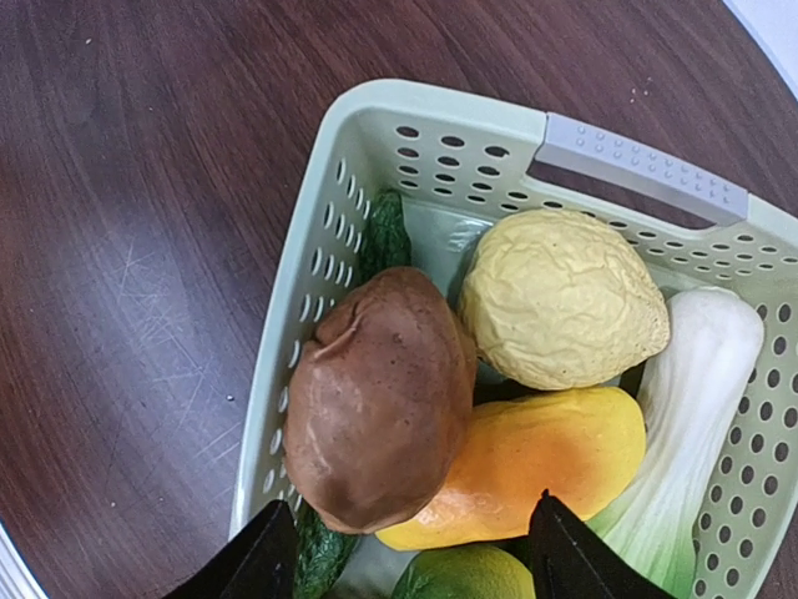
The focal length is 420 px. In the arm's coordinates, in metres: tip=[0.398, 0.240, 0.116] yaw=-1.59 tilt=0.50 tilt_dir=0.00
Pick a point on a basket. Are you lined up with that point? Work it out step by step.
Basket: at (458, 150)
Going straight down, the gripper lands at: (412, 498)
Error right in the image ≈ 0.017 m
Error up in the image ≈ 0.106 m
Image right, in the arm's axes = (cos(yaw), sin(yaw)) = (cos(-1.59), sin(-1.59)) = (-0.019, -1.000)
Image up, in the arm's axes = (-sin(yaw), cos(yaw)) = (1.000, -0.019)
Move = error right * image right + error up * image up = 0.017 * (-0.019, -1.000) + 0.106 * (1.000, -0.019) = (0.106, -0.019) m
New position = tip + move = (0.398, 0.240) + (0.106, -0.019) = (0.504, 0.221) m
Length of the move = sqrt(0.106^2 + (-0.019)^2) = 0.108 m
Lined up (within 0.02 m)? 0.108 >= 0.02, so no
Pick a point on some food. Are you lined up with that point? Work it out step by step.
Food: at (564, 306)
Going straight down, the gripper lands at: (412, 498)
Error right in the image ≈ 0.051 m
Error up in the image ≈ 0.054 m
Image right, in the arm's axes = (cos(yaw), sin(yaw)) = (cos(-1.59), sin(-1.59)) = (-0.019, -1.000)
Image up, in the arm's axes = (-sin(yaw), cos(yaw)) = (1.000, -0.019)
Move = error right * image right + error up * image up = 0.051 * (-0.019, -1.000) + 0.054 * (1.000, -0.019) = (0.053, -0.052) m
New position = tip + move = (0.398, 0.240) + (0.053, -0.052) = (0.451, 0.188) m
Length of the move = sqrt(0.053^2 + (-0.052)^2) = 0.074 m
Lined up (within 0.02 m)? 0.074 >= 0.02, so no
